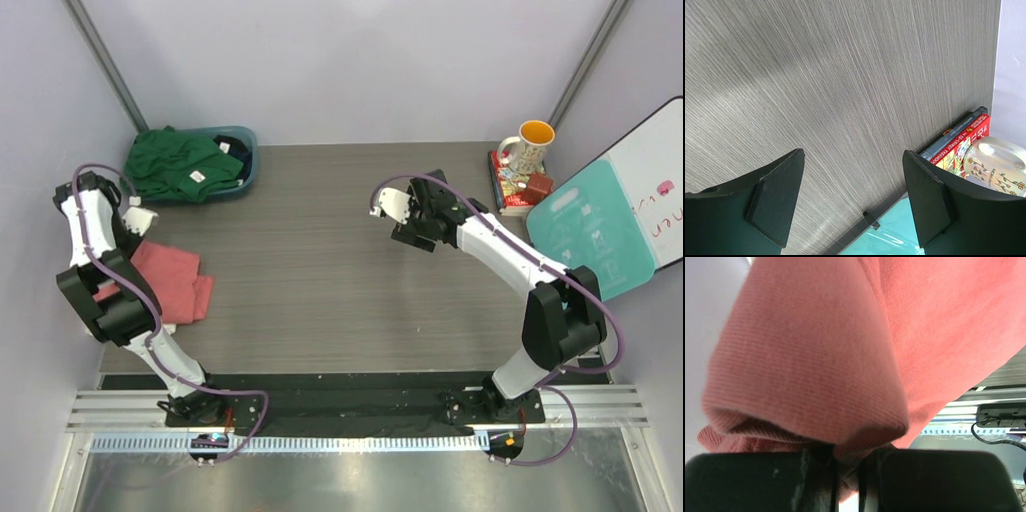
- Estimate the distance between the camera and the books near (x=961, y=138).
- about 16.1 inches
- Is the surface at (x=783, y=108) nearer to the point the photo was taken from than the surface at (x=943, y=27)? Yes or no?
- yes
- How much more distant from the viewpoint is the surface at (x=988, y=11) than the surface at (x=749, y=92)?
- about 5.7 inches
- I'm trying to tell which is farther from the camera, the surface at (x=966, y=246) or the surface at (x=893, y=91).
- the surface at (x=893, y=91)
